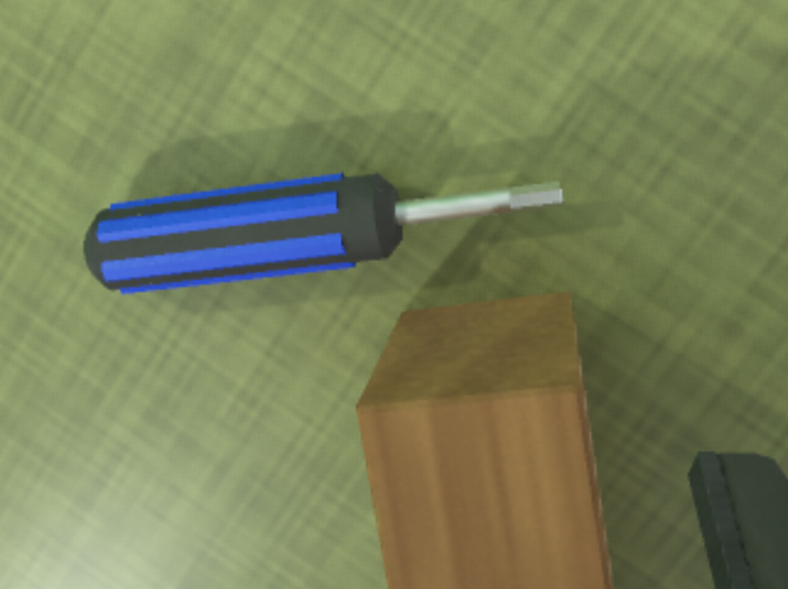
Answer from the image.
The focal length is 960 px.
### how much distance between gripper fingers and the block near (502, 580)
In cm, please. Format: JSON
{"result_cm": 6.4}

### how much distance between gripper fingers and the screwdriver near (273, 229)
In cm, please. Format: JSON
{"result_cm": 7.9}

